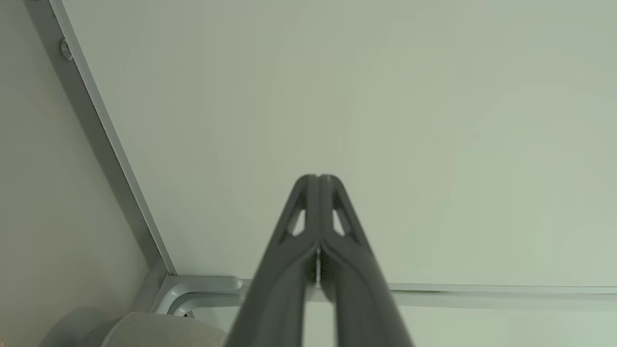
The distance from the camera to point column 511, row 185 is 64.9 cm.
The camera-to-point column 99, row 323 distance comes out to 73.7 cm.
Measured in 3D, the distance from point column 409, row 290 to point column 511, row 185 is 33.3 cm.
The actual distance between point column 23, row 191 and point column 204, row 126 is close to 29.0 cm.
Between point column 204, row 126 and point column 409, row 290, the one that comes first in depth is point column 204, row 126.
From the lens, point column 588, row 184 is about 62.5 cm away.
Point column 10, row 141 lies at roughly 54.8 cm from the camera.
